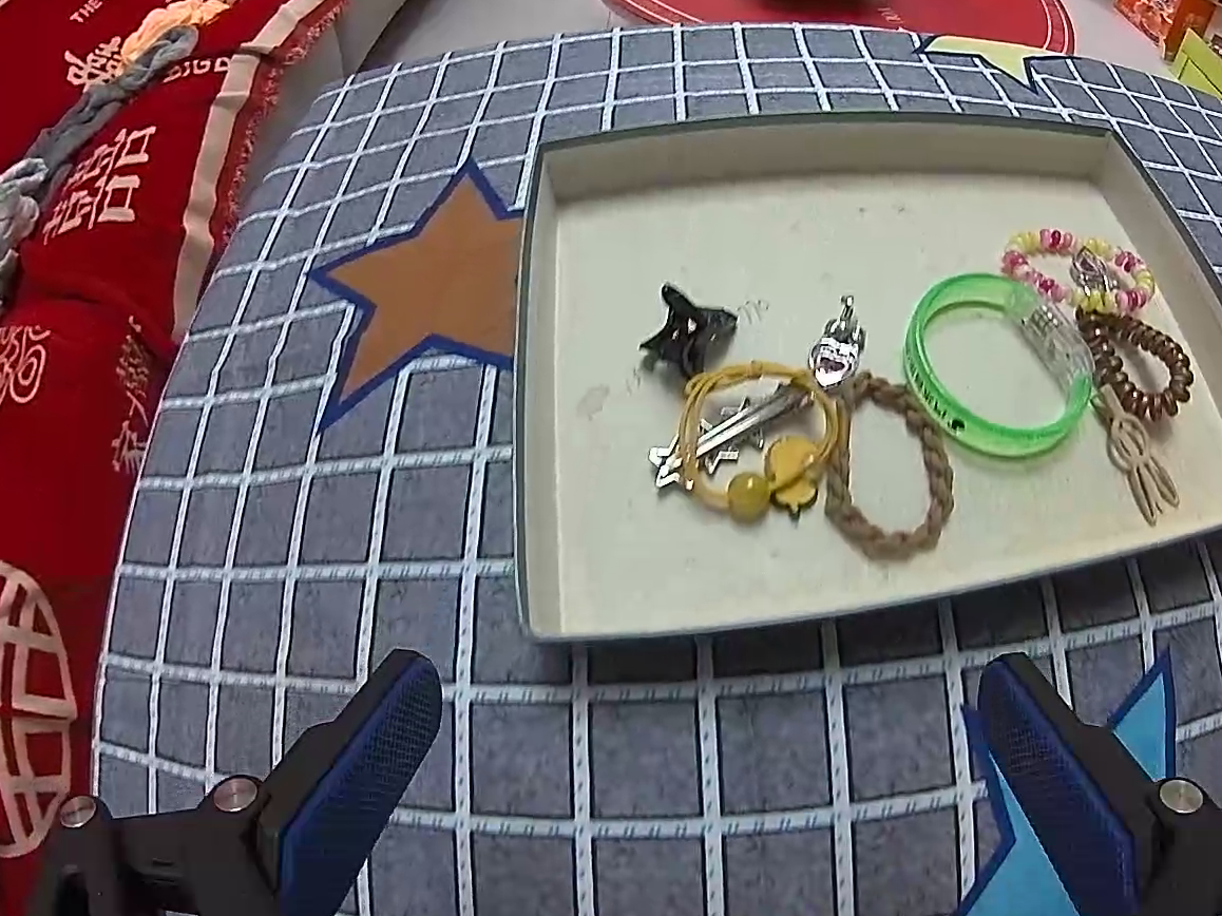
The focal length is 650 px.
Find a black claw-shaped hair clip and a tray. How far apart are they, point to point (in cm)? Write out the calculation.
Black claw-shaped hair clip: pixel (692, 326), depth ≈ 22.3 cm
Tray: pixel (768, 216), depth ≈ 26.6 cm
Difference in the image plane ≈ 6.7 cm
Depth difference = 26.6 − 22.3 = 4.3 cm
Distance = √(difference in the image plane² + depth difference²) = √(6.7² + 4.3²) = 8.0 cm
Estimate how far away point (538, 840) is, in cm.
17.0
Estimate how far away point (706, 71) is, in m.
0.33
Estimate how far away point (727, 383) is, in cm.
21.4
